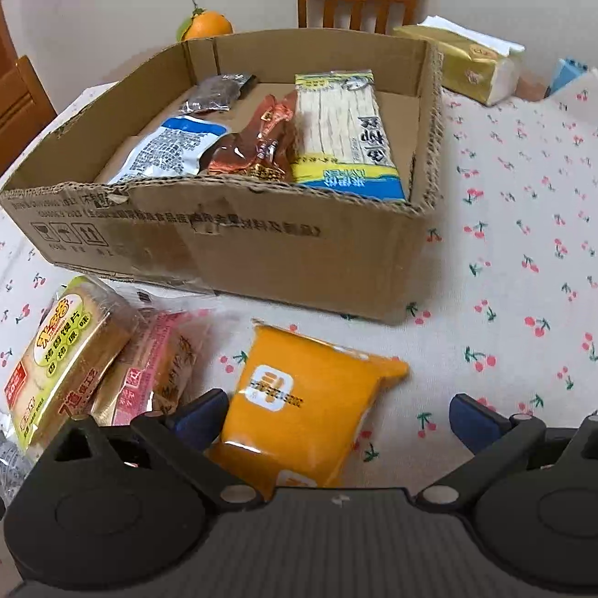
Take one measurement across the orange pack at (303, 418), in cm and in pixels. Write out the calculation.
True size ≈ 4.8 cm
Opposite edges: (234, 393), (355, 437)
Size in the image = sqrt((355 - 234)^2 + (437 - 393)^2) = 129 px
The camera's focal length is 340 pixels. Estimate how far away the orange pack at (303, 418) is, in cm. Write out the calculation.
Depth = focal length * true size / size in the image = 340 * 4.8 / 129 = 12.7 cm
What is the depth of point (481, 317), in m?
0.17
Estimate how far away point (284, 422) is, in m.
0.12
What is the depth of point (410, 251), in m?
0.12
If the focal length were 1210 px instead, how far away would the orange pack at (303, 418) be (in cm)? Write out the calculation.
Depth = focal length * true size / size in the image = 1210 * 4.8 / 129 = 45.0 cm
